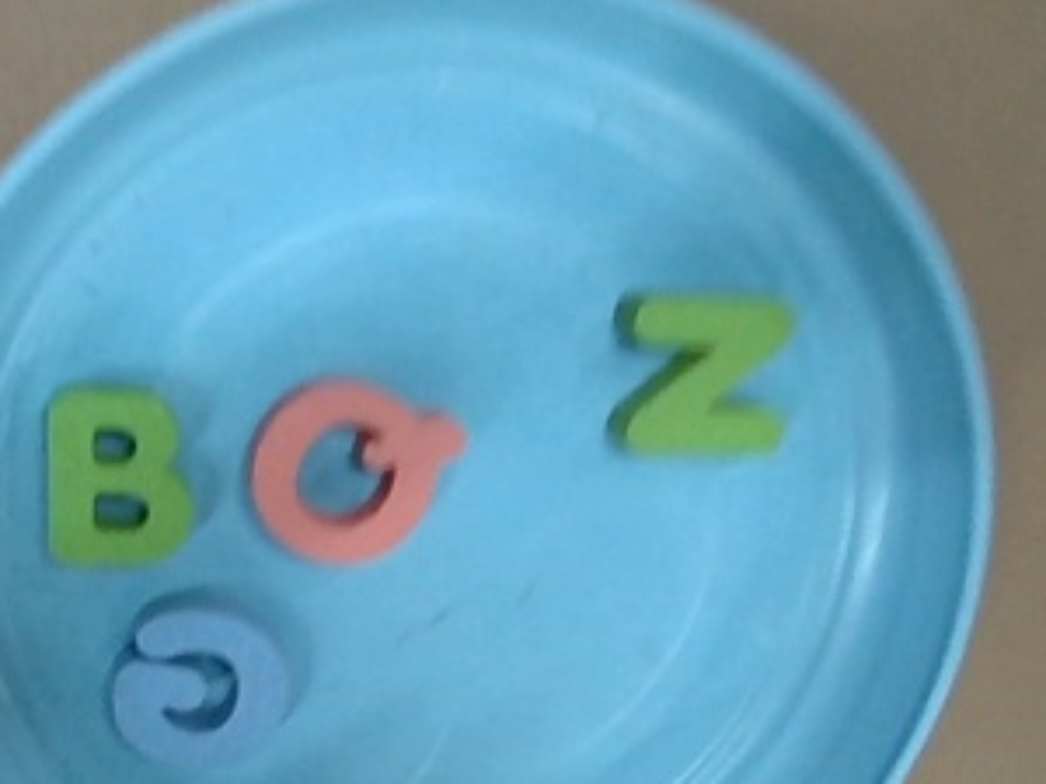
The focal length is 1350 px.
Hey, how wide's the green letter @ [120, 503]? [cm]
2.2
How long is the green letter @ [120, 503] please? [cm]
3.1
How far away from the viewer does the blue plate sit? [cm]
23.6
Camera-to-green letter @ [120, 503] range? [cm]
23.7
